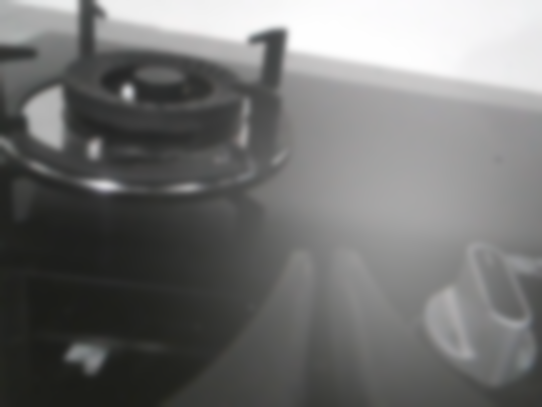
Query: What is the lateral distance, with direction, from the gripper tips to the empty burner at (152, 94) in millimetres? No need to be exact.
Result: 101 mm to the left
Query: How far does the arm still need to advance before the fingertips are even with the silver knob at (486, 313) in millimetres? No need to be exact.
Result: roughly 45 mm
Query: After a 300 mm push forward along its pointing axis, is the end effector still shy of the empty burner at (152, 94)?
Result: nope
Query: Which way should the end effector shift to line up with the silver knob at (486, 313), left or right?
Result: right
